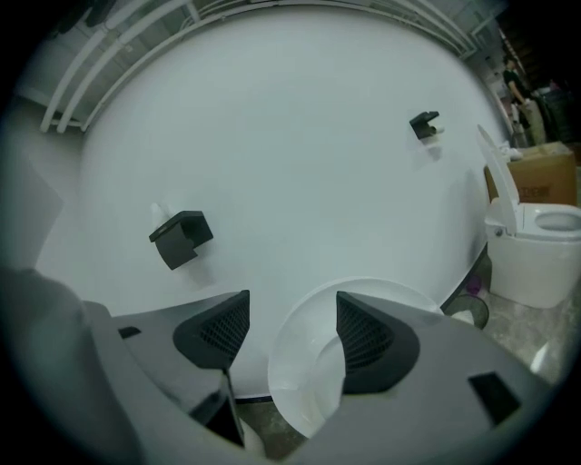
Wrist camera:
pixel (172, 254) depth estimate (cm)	35.1
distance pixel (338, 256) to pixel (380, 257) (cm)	18.5
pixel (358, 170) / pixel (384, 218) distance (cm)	21.0
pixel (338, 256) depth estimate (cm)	47.4
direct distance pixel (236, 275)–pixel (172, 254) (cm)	23.1
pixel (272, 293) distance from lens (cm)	47.4
